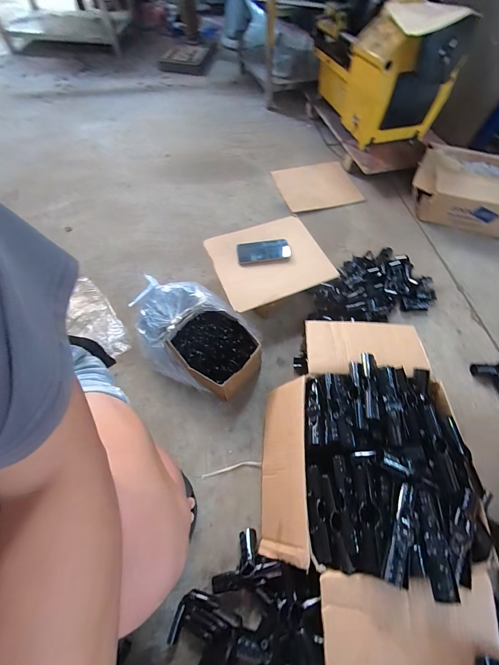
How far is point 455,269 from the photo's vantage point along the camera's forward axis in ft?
3.00

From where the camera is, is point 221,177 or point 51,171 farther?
point 51,171

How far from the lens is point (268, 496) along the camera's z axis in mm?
623

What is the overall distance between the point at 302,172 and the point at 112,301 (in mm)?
854

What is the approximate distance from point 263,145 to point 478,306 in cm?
105.5

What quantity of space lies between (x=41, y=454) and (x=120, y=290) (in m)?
0.73

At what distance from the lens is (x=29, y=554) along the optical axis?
0.706ft

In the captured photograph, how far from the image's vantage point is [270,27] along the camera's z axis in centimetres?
131.4

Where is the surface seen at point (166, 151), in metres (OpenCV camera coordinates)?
(-0.340, -0.767, 1.214)

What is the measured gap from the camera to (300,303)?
0.81 m

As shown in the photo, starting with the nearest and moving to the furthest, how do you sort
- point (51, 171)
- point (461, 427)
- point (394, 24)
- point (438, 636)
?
point (438, 636)
point (461, 427)
point (394, 24)
point (51, 171)

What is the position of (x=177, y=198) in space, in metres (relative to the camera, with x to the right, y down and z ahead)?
(-0.257, -0.498, 1.075)

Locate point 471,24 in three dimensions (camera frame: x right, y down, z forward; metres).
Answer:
(0.634, -0.882, 0.701)

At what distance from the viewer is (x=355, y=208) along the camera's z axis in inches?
40.66

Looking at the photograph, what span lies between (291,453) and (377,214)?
0.88 metres

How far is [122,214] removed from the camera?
42.31 inches

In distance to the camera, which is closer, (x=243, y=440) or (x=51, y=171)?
(x=243, y=440)

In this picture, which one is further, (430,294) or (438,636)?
(430,294)

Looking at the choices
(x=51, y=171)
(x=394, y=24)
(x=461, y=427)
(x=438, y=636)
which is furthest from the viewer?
(x=51, y=171)

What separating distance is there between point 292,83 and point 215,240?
1.14 metres

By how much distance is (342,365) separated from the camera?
624 millimetres

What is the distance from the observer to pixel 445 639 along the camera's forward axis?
0.45m

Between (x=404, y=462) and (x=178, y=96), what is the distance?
6.356 feet
